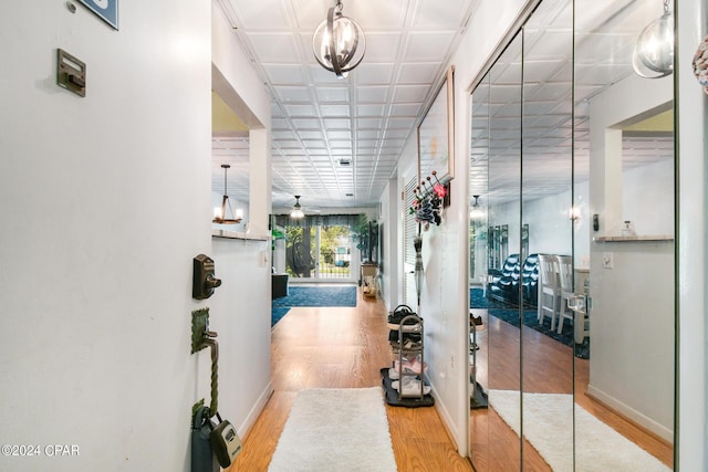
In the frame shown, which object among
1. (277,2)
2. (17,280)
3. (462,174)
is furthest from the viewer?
(462,174)

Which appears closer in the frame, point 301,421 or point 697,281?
point 697,281

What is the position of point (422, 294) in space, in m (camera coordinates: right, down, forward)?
(0.68, 0.58, 3.17)

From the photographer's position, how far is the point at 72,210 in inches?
23.8

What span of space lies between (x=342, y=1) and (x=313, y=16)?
18cm

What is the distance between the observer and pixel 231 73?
73.9 inches

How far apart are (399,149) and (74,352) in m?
3.99

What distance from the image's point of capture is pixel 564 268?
43.8 inches

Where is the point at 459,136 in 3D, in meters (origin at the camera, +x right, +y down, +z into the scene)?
(0.65, -0.61, 1.96)

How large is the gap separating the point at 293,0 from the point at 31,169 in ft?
4.98

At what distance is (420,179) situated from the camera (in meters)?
3.07

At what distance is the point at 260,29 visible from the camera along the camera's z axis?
1829 millimetres

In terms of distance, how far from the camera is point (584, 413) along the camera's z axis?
100 cm

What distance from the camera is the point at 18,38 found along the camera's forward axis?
0.51m

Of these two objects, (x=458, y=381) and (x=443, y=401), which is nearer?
(x=458, y=381)

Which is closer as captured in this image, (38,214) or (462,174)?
(38,214)

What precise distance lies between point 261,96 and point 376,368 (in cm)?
272

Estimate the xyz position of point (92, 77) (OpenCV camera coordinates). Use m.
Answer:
(-0.53, -0.32, 0.65)

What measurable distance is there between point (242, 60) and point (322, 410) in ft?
8.18

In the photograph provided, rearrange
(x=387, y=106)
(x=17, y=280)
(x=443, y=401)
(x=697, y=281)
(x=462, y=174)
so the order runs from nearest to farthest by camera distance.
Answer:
1. (x=17, y=280)
2. (x=697, y=281)
3. (x=462, y=174)
4. (x=443, y=401)
5. (x=387, y=106)

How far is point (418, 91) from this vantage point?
8.45 feet

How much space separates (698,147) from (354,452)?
6.71 ft

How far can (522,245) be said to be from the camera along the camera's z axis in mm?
1421
